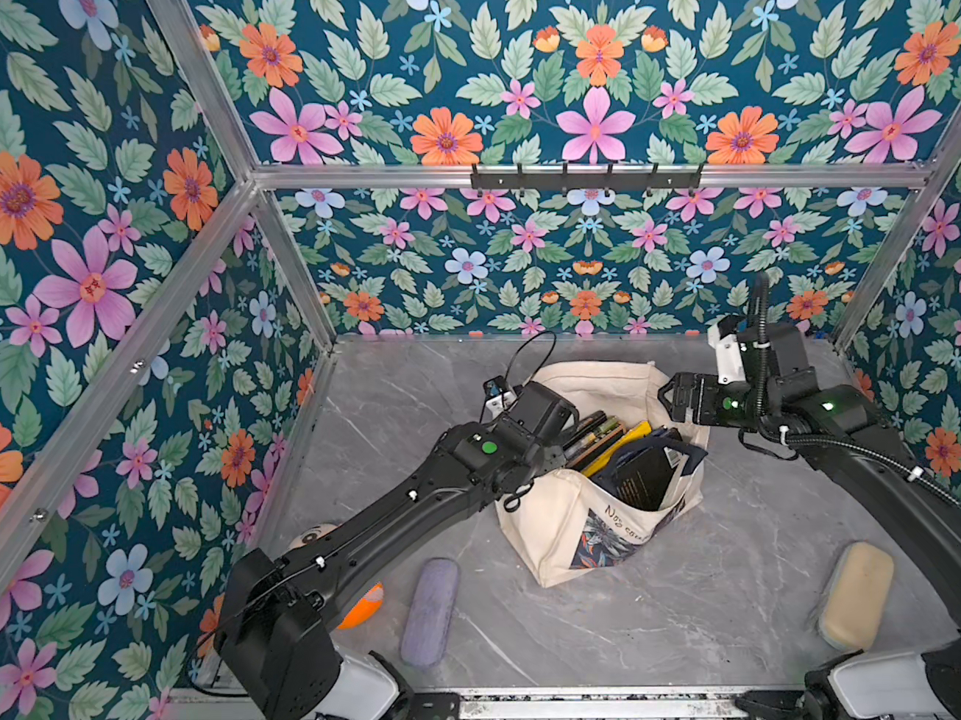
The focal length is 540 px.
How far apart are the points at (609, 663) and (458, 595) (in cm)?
25.8
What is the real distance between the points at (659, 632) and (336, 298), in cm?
93.2
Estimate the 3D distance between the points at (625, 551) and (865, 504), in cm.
37.1
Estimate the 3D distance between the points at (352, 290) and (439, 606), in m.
0.693
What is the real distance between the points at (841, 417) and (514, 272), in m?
0.751
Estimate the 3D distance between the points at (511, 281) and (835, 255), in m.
0.670
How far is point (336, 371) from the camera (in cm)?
118.8
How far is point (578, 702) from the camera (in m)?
0.779
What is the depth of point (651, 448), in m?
0.875
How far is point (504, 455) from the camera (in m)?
0.556
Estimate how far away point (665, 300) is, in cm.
119.0
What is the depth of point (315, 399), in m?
1.169
